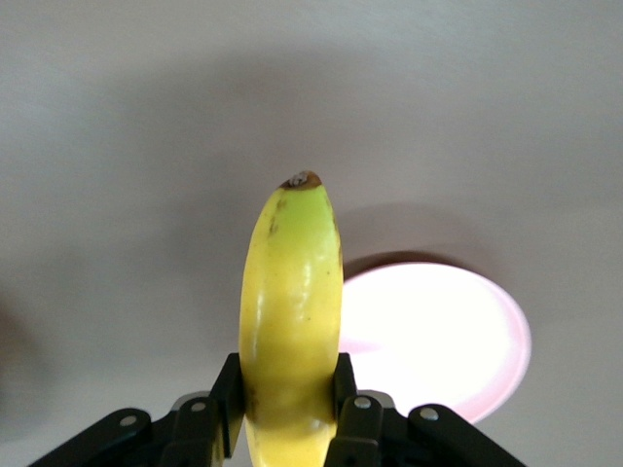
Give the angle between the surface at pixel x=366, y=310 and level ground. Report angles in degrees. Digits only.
2

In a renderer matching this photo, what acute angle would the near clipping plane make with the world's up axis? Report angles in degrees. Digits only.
64

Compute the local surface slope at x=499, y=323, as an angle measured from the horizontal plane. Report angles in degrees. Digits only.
27

